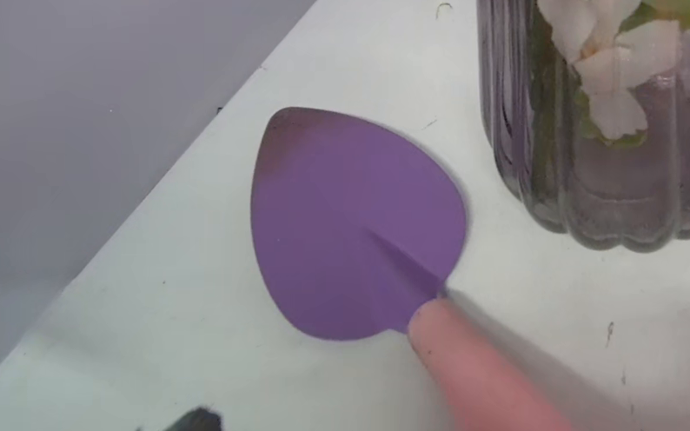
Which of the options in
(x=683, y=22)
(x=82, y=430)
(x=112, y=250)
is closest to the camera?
(x=683, y=22)

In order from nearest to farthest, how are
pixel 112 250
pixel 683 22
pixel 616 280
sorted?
pixel 683 22 < pixel 616 280 < pixel 112 250

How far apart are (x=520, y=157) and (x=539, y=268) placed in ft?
0.135

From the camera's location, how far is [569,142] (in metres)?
0.158

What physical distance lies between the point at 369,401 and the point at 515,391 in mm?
50

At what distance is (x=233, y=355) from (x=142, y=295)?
0.053 meters

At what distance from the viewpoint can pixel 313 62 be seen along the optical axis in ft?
1.046

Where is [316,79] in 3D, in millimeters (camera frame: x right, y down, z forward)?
(-12, -65, 307)

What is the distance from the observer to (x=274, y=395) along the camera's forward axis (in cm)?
21.1

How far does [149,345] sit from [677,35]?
20.3 cm

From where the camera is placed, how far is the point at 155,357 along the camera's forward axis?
0.786 feet

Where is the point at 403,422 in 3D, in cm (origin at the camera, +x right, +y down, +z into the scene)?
(2.0, 5.7, 18.7)

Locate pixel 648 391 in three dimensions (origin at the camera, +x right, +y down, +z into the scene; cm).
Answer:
(8.7, 4.9, 16.2)

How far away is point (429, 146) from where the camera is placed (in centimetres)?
25.0

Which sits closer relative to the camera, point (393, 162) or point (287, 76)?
point (393, 162)

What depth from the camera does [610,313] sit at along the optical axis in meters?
0.178

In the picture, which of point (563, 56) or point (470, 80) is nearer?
point (563, 56)

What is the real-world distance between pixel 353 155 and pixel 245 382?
0.284ft

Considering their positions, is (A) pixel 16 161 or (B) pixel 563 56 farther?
(A) pixel 16 161

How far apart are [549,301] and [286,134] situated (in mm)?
135

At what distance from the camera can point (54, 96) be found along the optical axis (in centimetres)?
29.8

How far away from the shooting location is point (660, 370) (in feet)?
0.535

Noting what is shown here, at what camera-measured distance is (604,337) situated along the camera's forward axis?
0.175 metres
